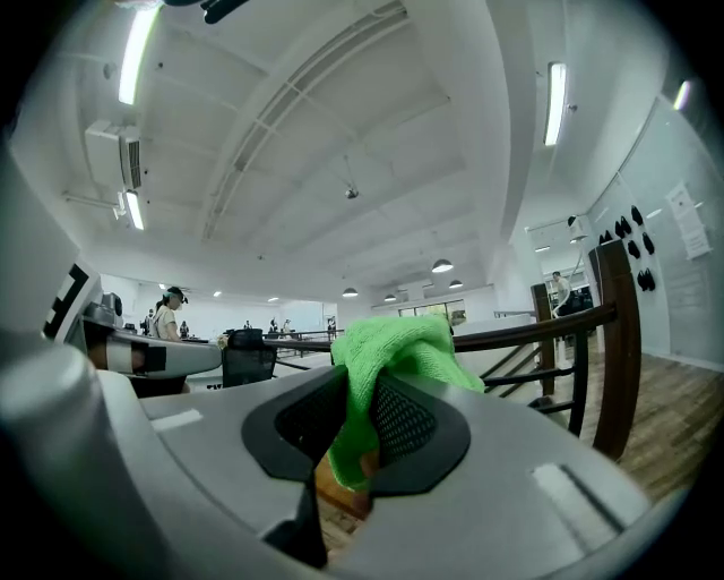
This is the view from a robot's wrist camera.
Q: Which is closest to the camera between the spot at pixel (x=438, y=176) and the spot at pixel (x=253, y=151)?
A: The spot at pixel (x=253, y=151).
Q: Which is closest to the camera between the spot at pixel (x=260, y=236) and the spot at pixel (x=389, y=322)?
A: The spot at pixel (x=389, y=322).
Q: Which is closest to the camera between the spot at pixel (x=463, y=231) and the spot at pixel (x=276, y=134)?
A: The spot at pixel (x=276, y=134).
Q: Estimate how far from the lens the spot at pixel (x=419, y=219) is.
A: 3.78m, roughly.
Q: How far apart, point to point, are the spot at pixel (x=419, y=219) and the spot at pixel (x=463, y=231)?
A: Looks like 1.51m.
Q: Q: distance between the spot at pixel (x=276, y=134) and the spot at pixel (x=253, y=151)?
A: Roughly 0.38m in a straight line.
